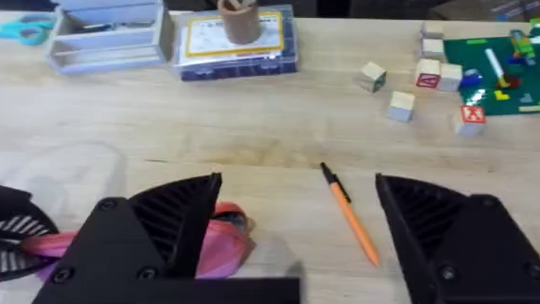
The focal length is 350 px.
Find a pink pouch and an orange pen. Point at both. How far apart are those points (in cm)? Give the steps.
Pink pouch: pixel (227, 242), depth ≈ 36.7 cm
Orange pen: pixel (340, 196), depth ≈ 44.1 cm
Difference in the image plane ≈ 13.6 cm
Depth difference = 44.1 - 36.7 = 7.4 cm
Straight-line distance = √(difference in the image plane² + depth difference²) = √(13.6² + 7.4²) = 15.5 cm
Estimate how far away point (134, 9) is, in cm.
61.9
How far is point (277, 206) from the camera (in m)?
0.447
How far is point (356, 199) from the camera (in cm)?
44.8
